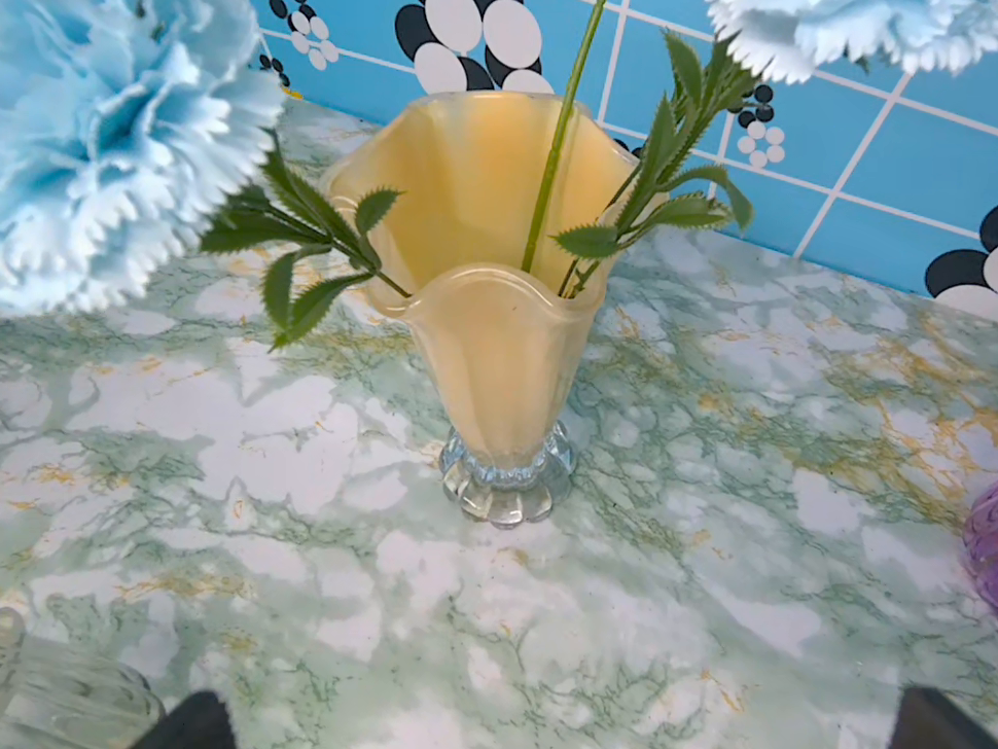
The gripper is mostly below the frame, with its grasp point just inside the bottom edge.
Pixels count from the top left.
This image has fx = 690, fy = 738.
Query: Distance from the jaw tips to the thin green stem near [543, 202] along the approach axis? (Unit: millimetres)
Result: For the fingertips to be even with the thin green stem near [543, 202], the arm must advance 293 millimetres.
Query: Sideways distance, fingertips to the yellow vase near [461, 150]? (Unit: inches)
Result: Seen from the wrist camera, the yellow vase near [461, 150] is offset from the fingertips by 1.8 inches to the left.
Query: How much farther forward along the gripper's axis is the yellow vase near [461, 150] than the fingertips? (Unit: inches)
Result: The forward offset of the yellow vase near [461, 150] from the gripper's fingertips along the approach axis is 11.4 inches.
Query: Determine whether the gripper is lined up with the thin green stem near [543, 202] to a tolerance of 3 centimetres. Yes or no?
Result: Yes
